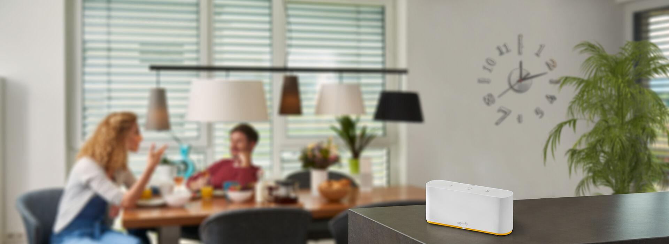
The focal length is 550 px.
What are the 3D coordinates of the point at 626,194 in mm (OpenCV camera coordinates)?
(263, 65, 498)

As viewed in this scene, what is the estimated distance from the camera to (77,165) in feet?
7.89

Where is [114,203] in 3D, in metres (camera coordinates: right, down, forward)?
(-0.96, 0.36, 2.41)

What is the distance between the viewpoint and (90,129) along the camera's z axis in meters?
3.46

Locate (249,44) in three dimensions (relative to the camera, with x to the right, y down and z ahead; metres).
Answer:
(-0.57, -0.51, 3.68)

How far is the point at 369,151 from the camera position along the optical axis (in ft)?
12.6

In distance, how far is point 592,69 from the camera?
0.47 m

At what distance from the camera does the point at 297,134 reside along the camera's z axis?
3771mm

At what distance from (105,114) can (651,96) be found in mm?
3472

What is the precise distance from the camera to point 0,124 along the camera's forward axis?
307 cm

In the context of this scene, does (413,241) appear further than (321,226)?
No

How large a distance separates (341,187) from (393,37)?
1515mm

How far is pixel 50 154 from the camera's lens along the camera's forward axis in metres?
3.23

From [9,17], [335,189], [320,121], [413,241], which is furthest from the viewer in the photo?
[320,121]

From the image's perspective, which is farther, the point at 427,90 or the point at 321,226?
the point at 321,226

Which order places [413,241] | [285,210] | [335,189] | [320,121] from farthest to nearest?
1. [320,121]
2. [335,189]
3. [285,210]
4. [413,241]

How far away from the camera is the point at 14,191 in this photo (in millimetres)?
3160

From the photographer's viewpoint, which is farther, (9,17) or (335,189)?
(9,17)

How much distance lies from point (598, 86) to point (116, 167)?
7.64 feet

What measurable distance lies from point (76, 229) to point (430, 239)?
2.36 meters

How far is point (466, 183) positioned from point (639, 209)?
0.47ft

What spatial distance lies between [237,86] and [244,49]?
134cm

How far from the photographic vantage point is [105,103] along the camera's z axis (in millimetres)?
3471
